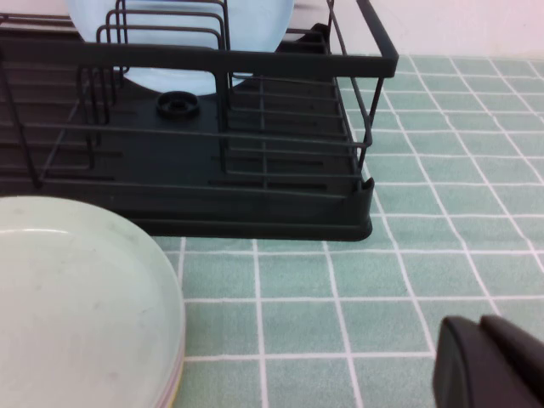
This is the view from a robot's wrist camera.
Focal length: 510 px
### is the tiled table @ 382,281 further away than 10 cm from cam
Yes

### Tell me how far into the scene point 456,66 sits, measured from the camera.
60.3 cm

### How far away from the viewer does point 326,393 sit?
29.2 cm

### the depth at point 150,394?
25.6 cm

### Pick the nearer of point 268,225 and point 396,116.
Point 268,225

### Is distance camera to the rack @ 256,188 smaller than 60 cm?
Yes

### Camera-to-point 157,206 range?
37.0 cm

